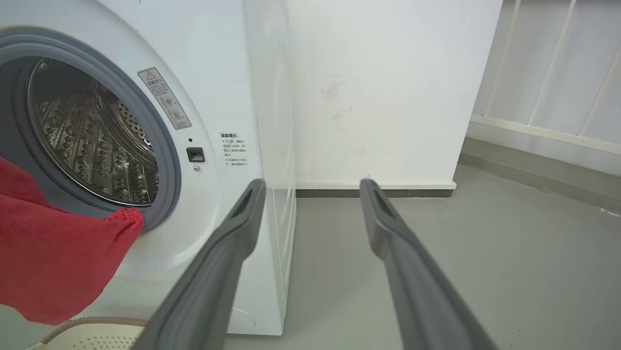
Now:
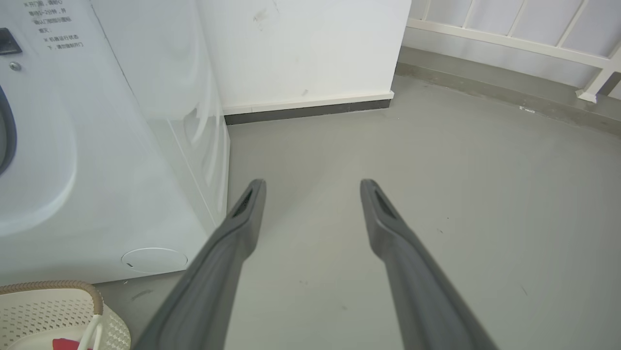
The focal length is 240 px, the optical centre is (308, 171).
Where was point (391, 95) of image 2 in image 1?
[453, 186]
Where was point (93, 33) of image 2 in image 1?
[255, 158]
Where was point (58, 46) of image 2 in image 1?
[232, 164]
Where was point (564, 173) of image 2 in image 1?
out of view
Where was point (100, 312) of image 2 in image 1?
out of view
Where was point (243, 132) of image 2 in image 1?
[309, 206]
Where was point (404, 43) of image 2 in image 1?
[469, 135]
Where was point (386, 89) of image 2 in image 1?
[448, 179]
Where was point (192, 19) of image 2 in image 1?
[290, 121]
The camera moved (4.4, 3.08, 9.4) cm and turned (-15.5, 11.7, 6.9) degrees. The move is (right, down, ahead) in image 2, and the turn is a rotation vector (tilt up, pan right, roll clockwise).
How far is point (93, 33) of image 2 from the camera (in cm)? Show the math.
In image 1: (255, 158)
Lens distortion: too large to triangulate
Depth by eye ~ 20.4 cm
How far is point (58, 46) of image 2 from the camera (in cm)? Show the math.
In image 1: (232, 164)
Lens distortion: too large to triangulate
Depth by eye ~ 20.3 cm
